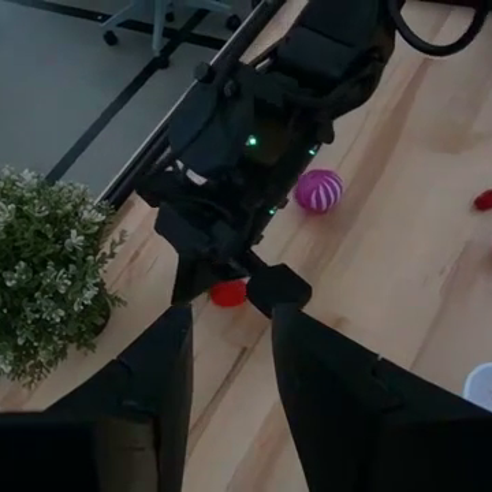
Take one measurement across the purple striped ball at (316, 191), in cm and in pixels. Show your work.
Physical size ≈ 5.0 cm
Edges: (302, 206), (335, 173)
Size in the image = √((335 − 302)² + (206 − 173)²) = 47 px
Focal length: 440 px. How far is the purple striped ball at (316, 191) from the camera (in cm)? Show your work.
Distance from the camera = focal length × physical size ÷ size in the image = 440 × 5.0 ÷ 47 = 46.8 cm
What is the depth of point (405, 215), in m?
0.490
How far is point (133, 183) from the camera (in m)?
0.596
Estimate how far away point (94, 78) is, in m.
2.164
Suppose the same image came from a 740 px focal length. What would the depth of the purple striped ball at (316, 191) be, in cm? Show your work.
Distance from the camera = focal length × physical size ÷ size in the image = 740 × 5.0 ÷ 47 = 78.7 cm
